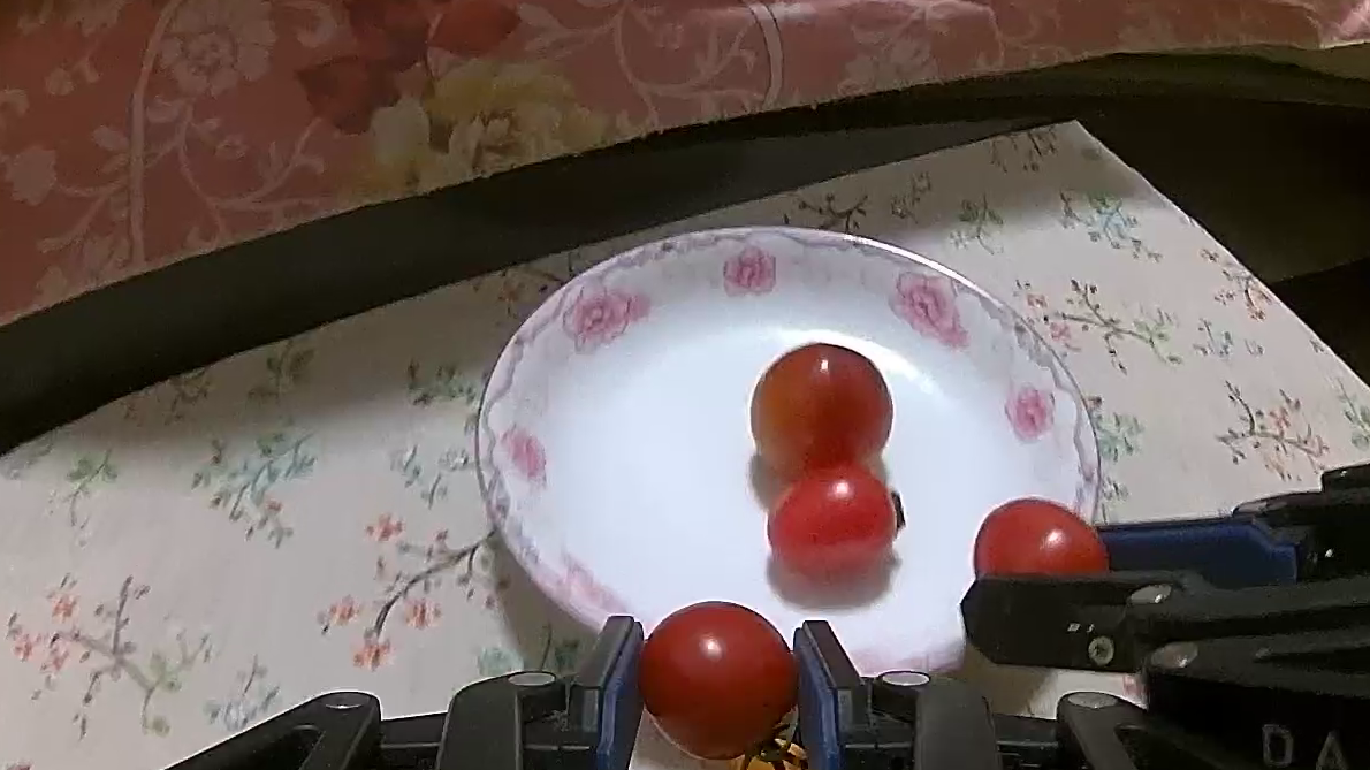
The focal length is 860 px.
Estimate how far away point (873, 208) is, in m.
0.36
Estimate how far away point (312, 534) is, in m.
0.25
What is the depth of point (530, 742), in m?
0.11
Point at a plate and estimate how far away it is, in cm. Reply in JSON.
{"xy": [610, 401], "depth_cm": 28.2}
